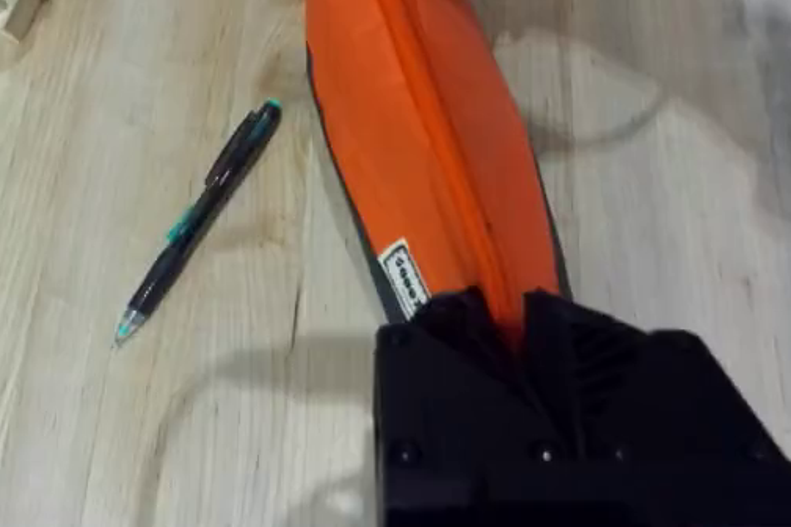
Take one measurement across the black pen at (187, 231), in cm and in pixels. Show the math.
Physical size ≈ 14.8 cm
Opposite edges: (115, 340), (275, 100)
Size in pixels = √((275 - 115)² + (340 - 100)²) = 288 px
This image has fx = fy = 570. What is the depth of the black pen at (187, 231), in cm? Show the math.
Depth = focal length × physical size / size in pixels = 570 × 14.8 / 288 = 29.3 cm
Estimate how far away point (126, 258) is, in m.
0.297
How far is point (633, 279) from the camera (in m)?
0.269
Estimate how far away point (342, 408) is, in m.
0.266
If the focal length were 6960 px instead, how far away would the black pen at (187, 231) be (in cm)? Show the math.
Depth = focal length × physical size / size in pixels = 6960 × 14.8 / 288 = 357.7 cm
